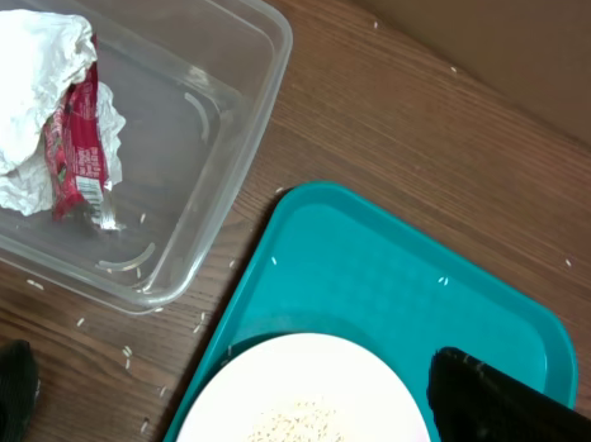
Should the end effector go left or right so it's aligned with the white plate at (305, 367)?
Right
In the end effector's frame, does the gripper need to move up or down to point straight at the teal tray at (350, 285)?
Down
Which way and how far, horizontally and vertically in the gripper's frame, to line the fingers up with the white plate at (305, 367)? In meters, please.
Right by 0.050 meters; down by 0.149 meters
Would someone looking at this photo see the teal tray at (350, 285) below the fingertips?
No
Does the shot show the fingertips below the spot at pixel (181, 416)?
No
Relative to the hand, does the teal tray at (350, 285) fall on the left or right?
Right
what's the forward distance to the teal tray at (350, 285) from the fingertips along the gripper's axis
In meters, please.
0.199 meters
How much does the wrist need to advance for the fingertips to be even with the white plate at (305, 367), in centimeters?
14.1 centimeters
